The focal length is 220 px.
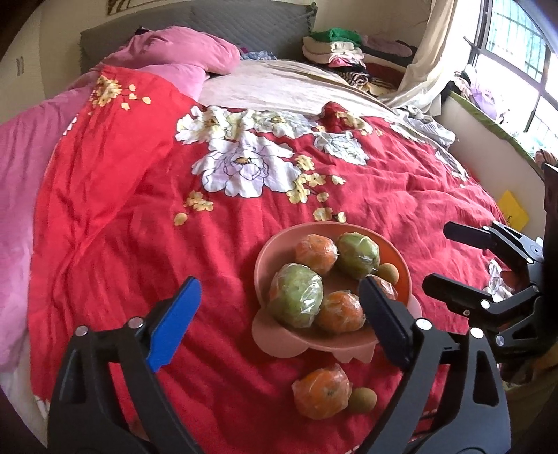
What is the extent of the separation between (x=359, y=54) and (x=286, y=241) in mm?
1737

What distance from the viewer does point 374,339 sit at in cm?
15.0

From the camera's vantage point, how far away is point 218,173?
10.71 inches

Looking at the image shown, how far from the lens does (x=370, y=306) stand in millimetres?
96

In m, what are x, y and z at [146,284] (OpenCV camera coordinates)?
(-0.123, 0.056, 0.167)

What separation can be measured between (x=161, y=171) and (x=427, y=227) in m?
0.383

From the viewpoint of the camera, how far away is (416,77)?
1072 mm

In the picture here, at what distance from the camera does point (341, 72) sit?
48.04 inches

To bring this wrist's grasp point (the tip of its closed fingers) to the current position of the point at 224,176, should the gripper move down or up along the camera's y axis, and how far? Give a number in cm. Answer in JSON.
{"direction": "up", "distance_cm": 9.6}

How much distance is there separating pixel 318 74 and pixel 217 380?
132.2 cm

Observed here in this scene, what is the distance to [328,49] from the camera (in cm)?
117.2

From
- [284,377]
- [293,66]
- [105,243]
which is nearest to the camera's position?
[284,377]

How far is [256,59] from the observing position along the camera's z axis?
1258 millimetres

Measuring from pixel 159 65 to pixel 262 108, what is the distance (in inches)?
11.66

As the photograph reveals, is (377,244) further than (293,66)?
No

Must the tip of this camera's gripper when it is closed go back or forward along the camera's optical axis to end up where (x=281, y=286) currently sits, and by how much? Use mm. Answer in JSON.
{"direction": "forward", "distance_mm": 28}

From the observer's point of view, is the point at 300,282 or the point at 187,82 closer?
the point at 300,282

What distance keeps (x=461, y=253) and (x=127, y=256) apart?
1.416 feet

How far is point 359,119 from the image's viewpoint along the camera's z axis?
0.415 meters

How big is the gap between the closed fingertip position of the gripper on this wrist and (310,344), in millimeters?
64

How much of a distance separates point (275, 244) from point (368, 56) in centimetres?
179.3

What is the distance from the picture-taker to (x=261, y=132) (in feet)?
1.180

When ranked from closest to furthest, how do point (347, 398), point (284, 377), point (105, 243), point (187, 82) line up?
1. point (347, 398)
2. point (284, 377)
3. point (105, 243)
4. point (187, 82)

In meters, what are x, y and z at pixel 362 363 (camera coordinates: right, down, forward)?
(0.072, 0.121, 0.147)

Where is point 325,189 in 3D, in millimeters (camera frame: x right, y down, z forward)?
(59, -43, 266)

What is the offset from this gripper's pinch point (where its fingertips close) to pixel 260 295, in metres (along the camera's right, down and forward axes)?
(-0.015, 0.024, 0.036)

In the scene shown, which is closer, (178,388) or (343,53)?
(178,388)
